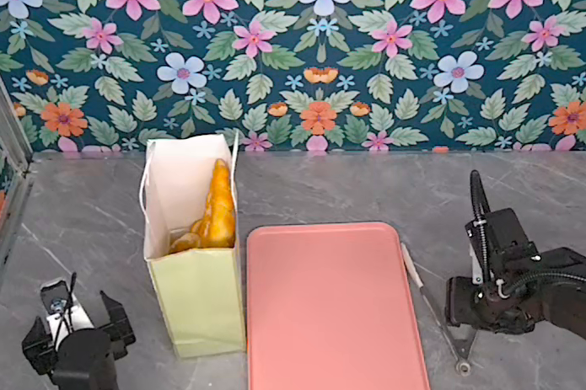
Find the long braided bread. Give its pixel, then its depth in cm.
(216, 227), 89.2 cm
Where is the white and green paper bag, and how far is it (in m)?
(200, 292), 0.834 m
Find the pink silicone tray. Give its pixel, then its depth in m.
(336, 342), 0.972 m
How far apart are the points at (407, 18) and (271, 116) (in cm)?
31.8
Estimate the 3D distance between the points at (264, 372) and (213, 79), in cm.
53.6
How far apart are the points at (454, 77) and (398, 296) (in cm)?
42.0
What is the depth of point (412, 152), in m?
1.247
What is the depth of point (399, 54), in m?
1.094
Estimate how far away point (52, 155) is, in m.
1.274
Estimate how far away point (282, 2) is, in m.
1.016
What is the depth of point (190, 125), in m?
1.211
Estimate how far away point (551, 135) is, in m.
1.231
